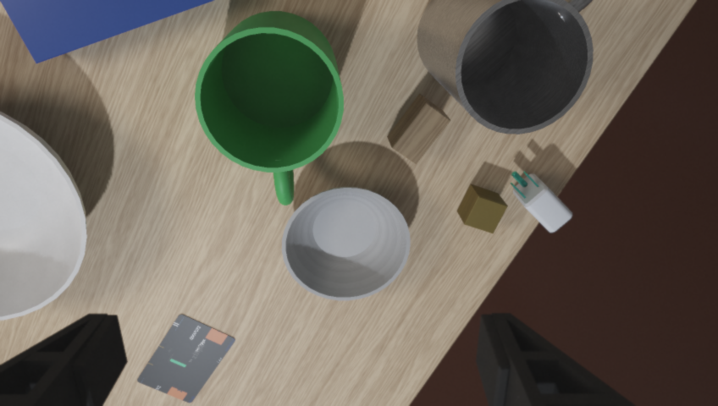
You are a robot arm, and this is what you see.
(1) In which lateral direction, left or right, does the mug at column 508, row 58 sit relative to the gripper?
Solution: right
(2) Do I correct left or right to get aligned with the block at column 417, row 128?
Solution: right
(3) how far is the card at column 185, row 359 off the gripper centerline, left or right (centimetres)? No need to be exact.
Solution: 14 left
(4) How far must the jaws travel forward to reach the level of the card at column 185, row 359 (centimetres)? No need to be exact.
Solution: 30
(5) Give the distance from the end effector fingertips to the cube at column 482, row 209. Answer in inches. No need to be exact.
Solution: 13
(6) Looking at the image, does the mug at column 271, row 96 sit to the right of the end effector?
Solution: no
